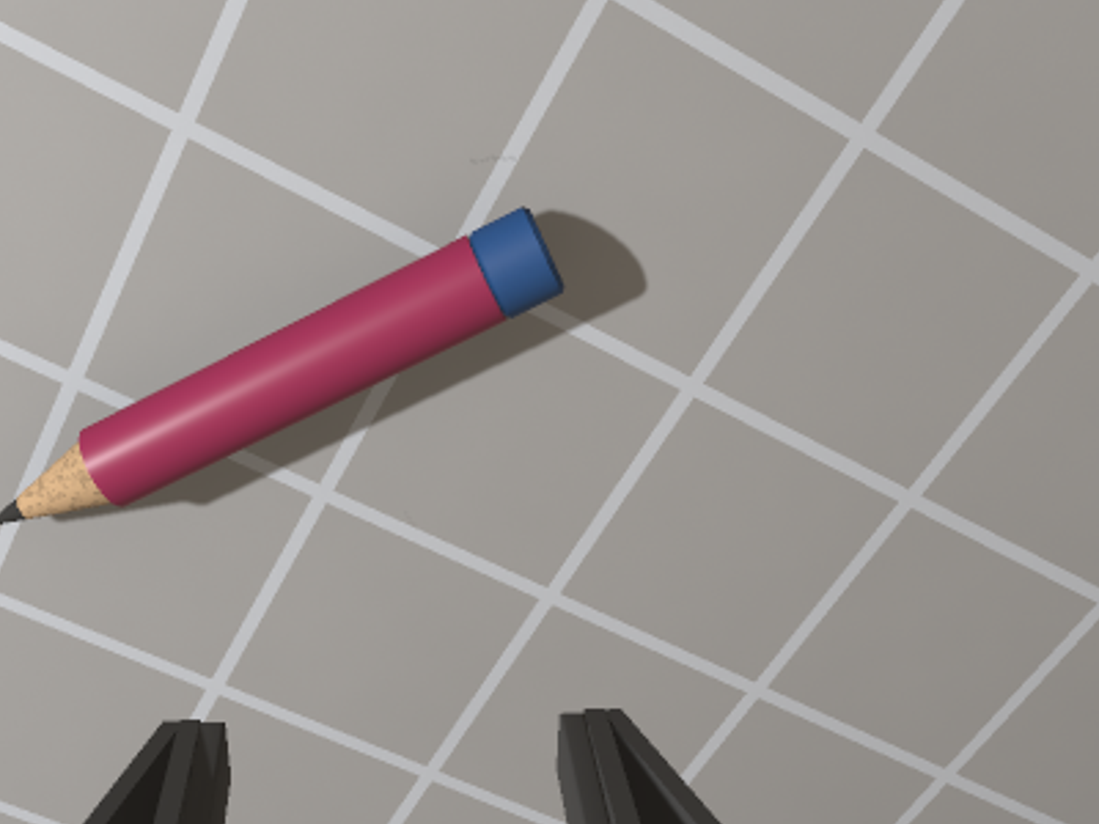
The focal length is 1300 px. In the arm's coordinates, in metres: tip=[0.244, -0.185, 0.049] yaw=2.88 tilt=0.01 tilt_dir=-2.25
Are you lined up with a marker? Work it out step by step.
Marker: pixel (300, 369)
Going straight down, the gripper lands at: (378, 263)
Gap right in the picture ≈ -0.015 m
Gap up in the picture ≈ -0.014 m
Picture right, in the arm's axes = (cos(yaw), sin(yaw)) = (cos(2.88), sin(2.88)) = (-0.966, 0.259)
Picture up, in the arm's axes = (-sin(yaw), cos(yaw)) = (-0.259, -0.966)
Move = gap right × picture right + gap up × picture up = -0.015 × (-0.966, 0.259) + (-0.014) × (-0.259, -0.966) = (0.018, 0.010) m
Target = tip + move = (0.244, -0.185) + (0.018, 0.010) = (0.262, -0.175) m
Length of the move = √(0.018² + 0.010²) = 0.021 m
Lined up (within 0.02 m)? 0.021 ≥ 0.02, so no
